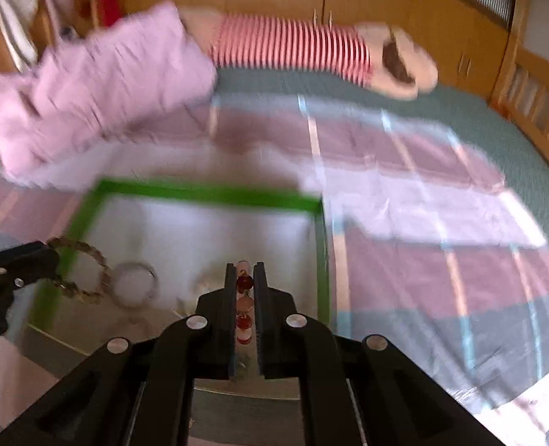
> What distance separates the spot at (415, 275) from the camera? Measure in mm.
Roughly 307 mm from the viewpoint.
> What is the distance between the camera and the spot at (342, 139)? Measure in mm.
The spot at (342, 139) sits about 484 mm away.
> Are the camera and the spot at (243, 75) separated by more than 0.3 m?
Yes.
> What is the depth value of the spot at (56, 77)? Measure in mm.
Close to 337 mm.
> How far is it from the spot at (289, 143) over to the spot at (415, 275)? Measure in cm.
Straight line: 31.0 cm.
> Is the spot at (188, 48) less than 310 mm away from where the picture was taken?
No.
